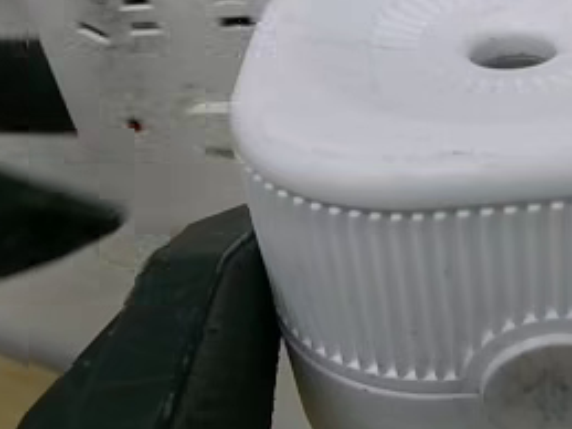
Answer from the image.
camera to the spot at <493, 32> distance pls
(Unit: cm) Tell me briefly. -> Roughly 8.7 centimetres from the viewpoint.
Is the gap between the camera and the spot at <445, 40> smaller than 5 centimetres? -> no
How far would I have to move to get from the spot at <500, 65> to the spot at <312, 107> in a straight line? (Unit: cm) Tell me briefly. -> About 2.3 centimetres.
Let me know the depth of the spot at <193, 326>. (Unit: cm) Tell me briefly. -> 7.4 centimetres, roughly.
